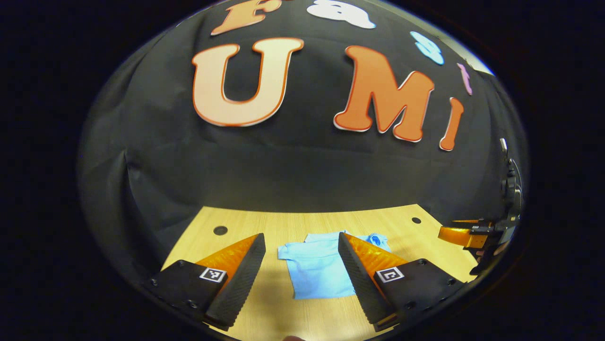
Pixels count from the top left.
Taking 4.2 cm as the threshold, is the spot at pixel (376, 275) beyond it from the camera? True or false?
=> true
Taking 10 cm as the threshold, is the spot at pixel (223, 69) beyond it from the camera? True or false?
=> true
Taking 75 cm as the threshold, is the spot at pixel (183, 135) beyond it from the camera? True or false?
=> false
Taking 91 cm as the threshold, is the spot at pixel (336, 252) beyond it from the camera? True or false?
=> false
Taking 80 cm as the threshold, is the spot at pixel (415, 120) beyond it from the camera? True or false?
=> false
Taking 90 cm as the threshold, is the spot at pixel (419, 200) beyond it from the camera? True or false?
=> false
